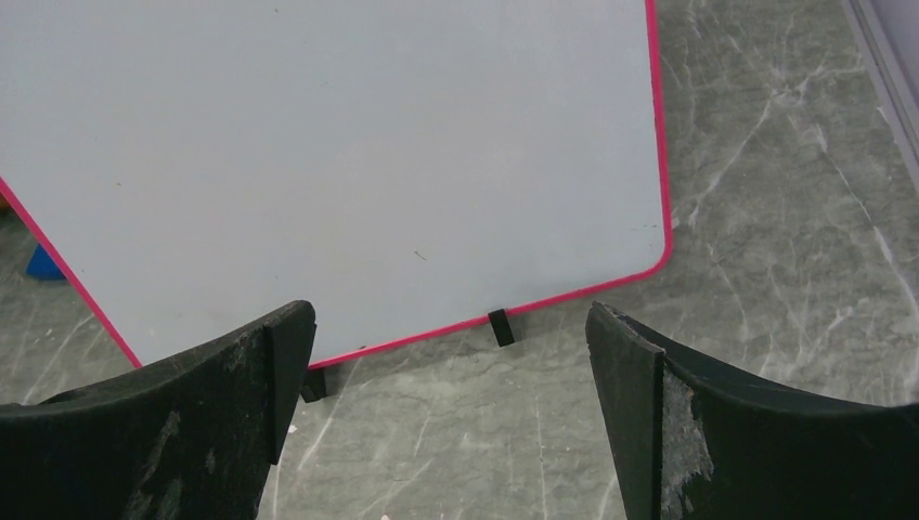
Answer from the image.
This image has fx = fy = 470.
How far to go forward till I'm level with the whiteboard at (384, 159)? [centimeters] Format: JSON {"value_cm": 16.5}
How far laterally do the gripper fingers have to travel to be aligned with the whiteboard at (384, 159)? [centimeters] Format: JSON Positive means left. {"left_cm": 5.0}
